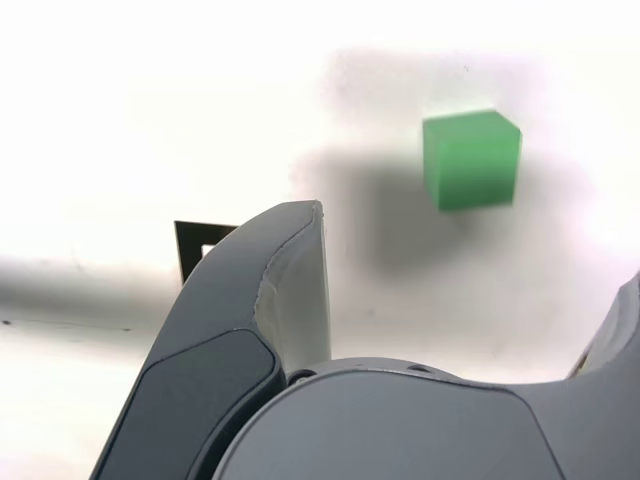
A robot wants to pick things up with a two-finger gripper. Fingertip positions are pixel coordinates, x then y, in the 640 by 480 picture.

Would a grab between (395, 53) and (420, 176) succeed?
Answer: No

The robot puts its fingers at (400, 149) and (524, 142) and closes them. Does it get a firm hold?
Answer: Yes

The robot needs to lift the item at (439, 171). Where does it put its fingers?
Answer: [[393, 159], [528, 155]]

